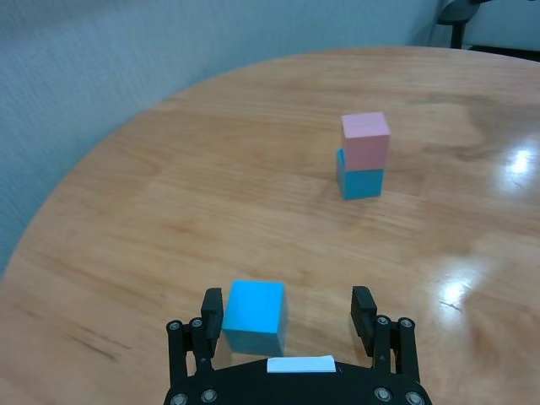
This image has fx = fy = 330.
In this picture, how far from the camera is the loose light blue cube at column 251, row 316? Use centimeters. 17.3 centimeters.
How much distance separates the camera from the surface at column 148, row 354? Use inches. 7.8 inches.
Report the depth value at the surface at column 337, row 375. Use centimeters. 10.5 centimeters.
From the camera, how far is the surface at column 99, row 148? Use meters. 0.382 meters.
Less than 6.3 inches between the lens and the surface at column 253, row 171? No.
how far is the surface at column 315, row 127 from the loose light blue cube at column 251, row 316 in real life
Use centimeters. 23.4 centimeters.
